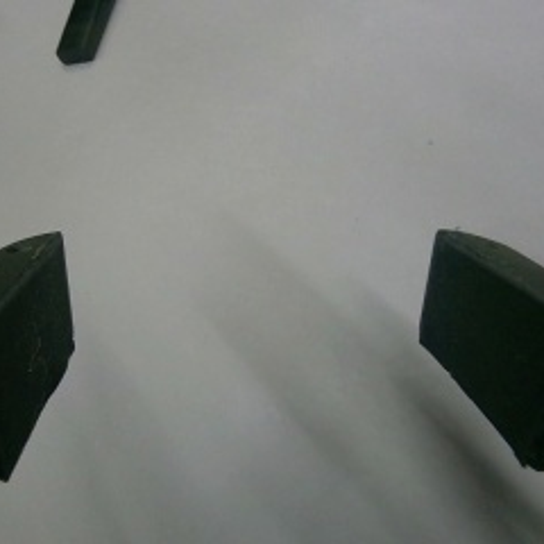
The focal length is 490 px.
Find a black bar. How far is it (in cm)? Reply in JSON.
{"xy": [85, 30], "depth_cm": 21.2}
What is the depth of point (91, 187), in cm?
18.0
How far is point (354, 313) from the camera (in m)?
0.126
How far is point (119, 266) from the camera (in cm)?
15.9
